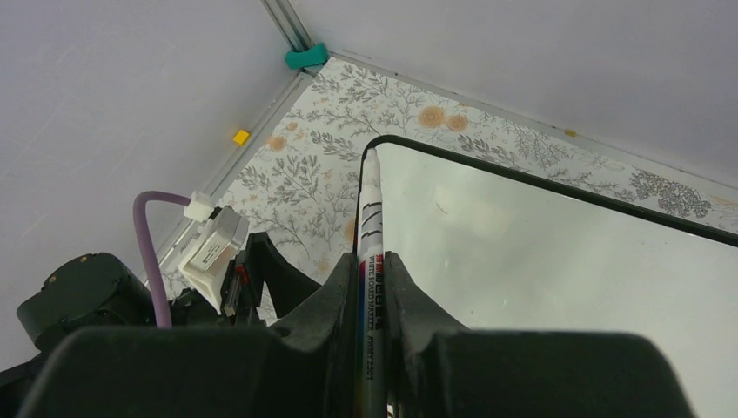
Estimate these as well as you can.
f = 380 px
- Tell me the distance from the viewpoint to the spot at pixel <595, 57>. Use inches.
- 14.8 in
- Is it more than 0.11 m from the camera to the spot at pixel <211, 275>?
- yes
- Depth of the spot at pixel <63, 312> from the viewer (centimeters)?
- 25.5 cm
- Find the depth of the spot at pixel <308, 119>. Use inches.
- 24.8 in
